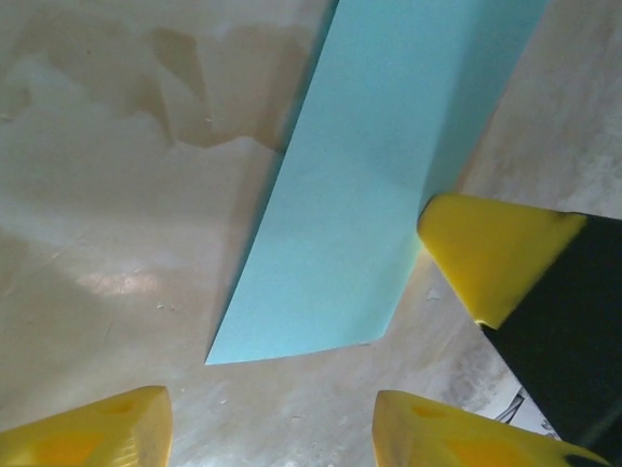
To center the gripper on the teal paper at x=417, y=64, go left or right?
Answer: Measured against the claw, the teal paper at x=417, y=64 lies right.
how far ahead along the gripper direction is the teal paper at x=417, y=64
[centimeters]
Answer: For the fingertips to be even with the teal paper at x=417, y=64, the arm must advance 6.8 cm.
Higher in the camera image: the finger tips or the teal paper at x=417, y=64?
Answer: The teal paper at x=417, y=64 is higher in the camera image.
